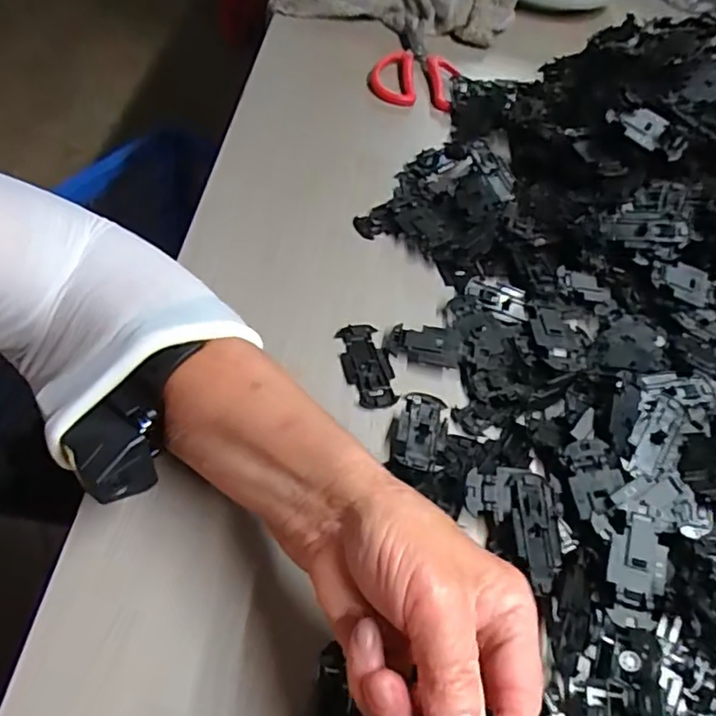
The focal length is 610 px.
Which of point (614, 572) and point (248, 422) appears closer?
point (248, 422)

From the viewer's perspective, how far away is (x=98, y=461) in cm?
27.8

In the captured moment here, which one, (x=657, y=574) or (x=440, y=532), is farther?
(x=657, y=574)

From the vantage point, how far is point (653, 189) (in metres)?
0.462

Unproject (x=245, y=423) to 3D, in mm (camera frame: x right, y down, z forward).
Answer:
(-51, 30, 282)

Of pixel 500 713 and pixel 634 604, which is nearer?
pixel 500 713

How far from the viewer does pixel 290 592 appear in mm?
301

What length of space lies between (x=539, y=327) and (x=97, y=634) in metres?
0.311

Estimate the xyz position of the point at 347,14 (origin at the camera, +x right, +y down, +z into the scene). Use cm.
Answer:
(-1.1, -36.1, 64.9)

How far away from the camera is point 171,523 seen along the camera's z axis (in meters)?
0.303

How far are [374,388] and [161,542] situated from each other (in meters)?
0.154

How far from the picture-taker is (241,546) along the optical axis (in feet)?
1.004

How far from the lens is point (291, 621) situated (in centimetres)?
29.4

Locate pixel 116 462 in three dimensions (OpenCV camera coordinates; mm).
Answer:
(-108, 47, 276)

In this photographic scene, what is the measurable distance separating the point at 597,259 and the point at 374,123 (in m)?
0.259

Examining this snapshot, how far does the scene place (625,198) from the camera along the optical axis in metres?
0.461

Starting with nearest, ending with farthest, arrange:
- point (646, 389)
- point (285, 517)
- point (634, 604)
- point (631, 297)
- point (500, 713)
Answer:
1. point (500, 713)
2. point (285, 517)
3. point (634, 604)
4. point (646, 389)
5. point (631, 297)

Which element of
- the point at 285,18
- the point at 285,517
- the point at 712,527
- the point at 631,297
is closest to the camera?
the point at 285,517

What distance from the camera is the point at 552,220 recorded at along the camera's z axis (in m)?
0.465

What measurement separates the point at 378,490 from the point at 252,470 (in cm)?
6.2

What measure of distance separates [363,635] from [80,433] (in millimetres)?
161

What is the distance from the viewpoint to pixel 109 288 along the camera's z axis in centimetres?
32.2

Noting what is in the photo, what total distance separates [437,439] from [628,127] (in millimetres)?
286
